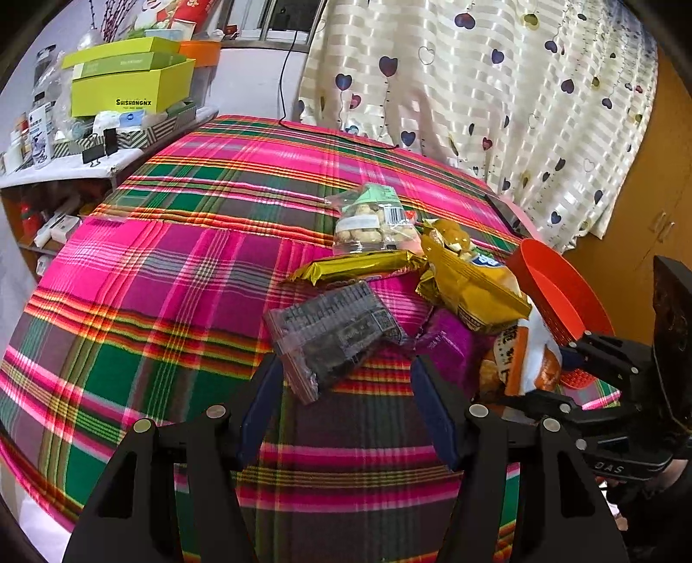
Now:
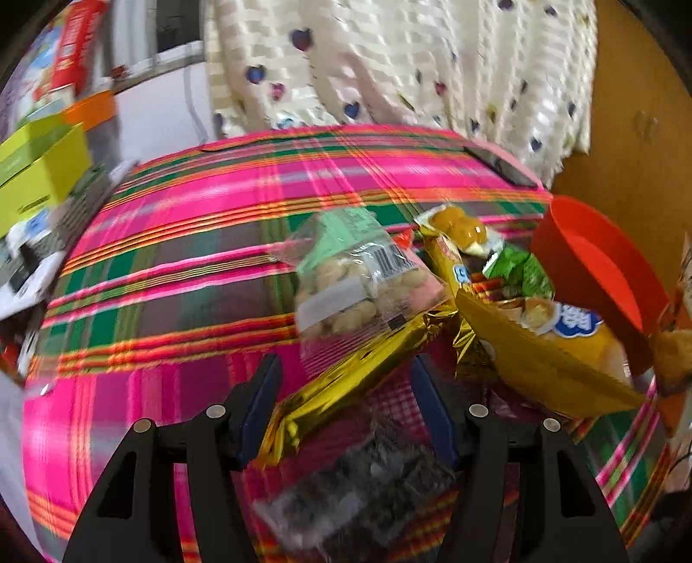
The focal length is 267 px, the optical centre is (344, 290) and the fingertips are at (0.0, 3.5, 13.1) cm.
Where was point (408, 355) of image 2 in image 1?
[392, 272]
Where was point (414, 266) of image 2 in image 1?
[410, 226]
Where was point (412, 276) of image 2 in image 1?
[407, 231]
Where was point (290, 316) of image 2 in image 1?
[326, 235]
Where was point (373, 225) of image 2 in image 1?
[394, 197]
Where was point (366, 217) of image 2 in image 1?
[392, 192]
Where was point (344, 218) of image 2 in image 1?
[380, 188]
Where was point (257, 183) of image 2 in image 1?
[322, 162]
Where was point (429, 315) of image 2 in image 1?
[411, 253]
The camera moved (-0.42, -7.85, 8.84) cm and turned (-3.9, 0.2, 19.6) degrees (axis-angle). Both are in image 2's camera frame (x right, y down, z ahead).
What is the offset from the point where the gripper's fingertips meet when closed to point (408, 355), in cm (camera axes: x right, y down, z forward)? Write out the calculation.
Match in image 1: (392, 272)
Lens distortion: small
With the camera's turn undone = (392, 272) rotated by (3.9, -0.2, -19.6) degrees = (379, 239)
Parallax in y = 239 - 355 = -116 px
Pixels from centre = 239 - 290 = -51 px
Depth = (focal length * move down - pixels from centre * move ahead) / parallax = (267 * (-7.85) - (-51) * 8.84) / (-116) = (-2095.95 - (-450.84)) / (-116) = -1645.11 / (-116) = 14.2 cm
Right of the camera ~ 3.6 cm
Down from the camera ~ 3.6 cm
From the fingertips = (right, down, depth) - fingertips = (3.6, 3.6, 14.2) - (0.0, 3.5, 13.1) = (3.6, 0.1, 1.1) cm
Between the fingers? maybe
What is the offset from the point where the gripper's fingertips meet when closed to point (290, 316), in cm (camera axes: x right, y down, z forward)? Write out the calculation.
Match in image 1: (326, 235)
Lens distortion: small
With the camera's turn undone = (326, 235) rotated by (3.9, -0.2, -19.6) degrees = (304, 226)
Parallax in y = 226 - 316 = -90 px
Pixels from centre = 226 - 290 = -64 px
Depth = (focal length * move down - pixels from centre * move ahead) / parallax = (267 * (-7.85) - (-64) * 8.84) / (-90) = (-2095.95 - (-565.76)) / (-90) = -1530.19 / (-90) = 17.0 cm
Right of the camera = (x - centre x) * depth / focal length = (290 - 344) * 17.0 / 267 = -3.4 cm
Down from the camera = (y - centre y) * depth / focal length = (316 - 290) * 17.0 / 267 = 1.7 cm
From the fingertips = (right, down, depth) - fingertips = (-3.4, 1.7, 17.0) - (0.0, 3.5, 13.1) = (-3.4, -1.8, 3.9) cm
Between the fingers? no
